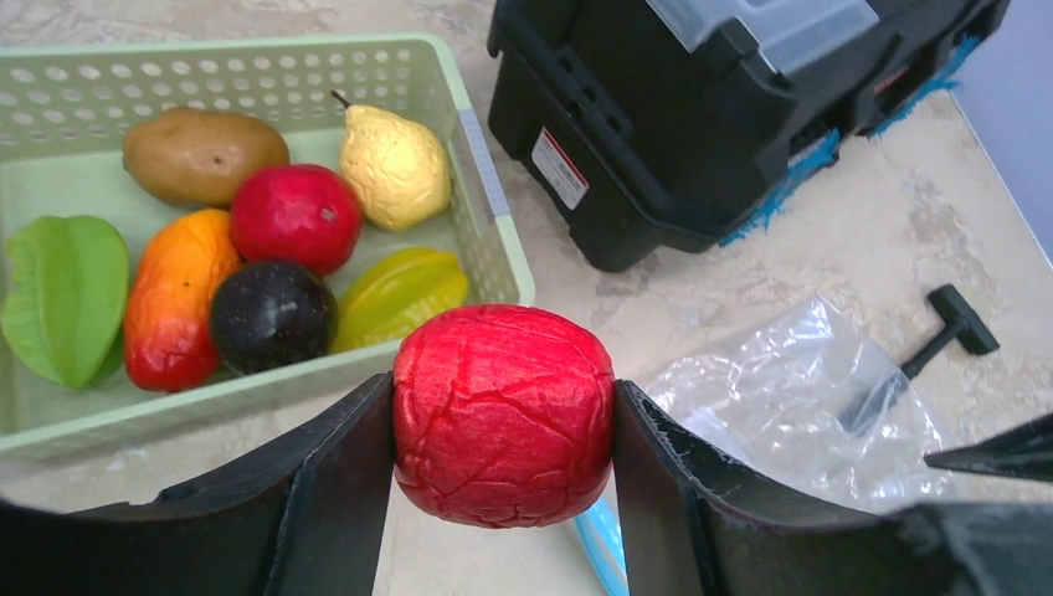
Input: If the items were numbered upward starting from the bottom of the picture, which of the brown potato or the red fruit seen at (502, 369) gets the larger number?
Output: the brown potato
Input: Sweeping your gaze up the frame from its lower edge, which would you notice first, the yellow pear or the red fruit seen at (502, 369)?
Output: the red fruit
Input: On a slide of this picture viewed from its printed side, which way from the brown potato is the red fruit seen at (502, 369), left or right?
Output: right
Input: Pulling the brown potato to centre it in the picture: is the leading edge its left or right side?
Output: right
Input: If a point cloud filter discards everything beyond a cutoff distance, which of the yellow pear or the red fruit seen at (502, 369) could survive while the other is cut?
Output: the red fruit
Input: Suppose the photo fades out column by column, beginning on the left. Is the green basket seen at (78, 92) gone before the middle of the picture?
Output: yes
